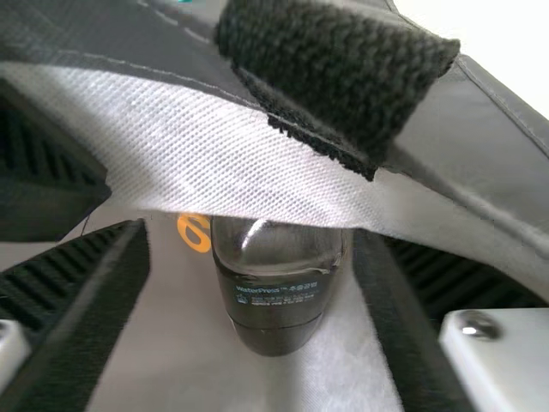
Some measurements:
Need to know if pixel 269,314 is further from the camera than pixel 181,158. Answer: yes
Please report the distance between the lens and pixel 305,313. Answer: In this image, the depth of pixel 305,313 is roughly 7.9 in.
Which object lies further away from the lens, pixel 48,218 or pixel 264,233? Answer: Of the pair pixel 48,218 and pixel 264,233, the one farther out is pixel 264,233.
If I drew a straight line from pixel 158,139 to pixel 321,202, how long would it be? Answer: From pixel 158,139 to pixel 321,202 it is 1.8 in.
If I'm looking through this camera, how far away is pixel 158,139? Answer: Pixel 158,139 has a depth from the camera of 3.3 in.
